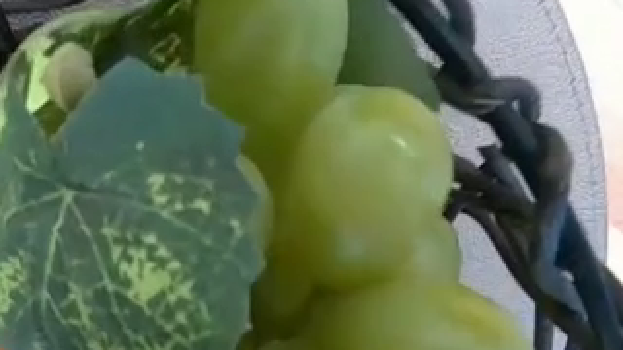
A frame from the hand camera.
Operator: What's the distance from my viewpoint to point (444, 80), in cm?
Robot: Maybe 8.6 cm.
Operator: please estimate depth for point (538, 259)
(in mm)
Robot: Around 92 mm.
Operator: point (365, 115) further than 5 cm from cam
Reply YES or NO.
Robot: YES.
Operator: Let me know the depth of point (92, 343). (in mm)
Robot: Its depth is about 66 mm.
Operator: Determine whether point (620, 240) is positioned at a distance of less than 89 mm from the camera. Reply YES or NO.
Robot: NO.
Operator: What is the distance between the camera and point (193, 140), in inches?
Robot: Roughly 2.6 in.
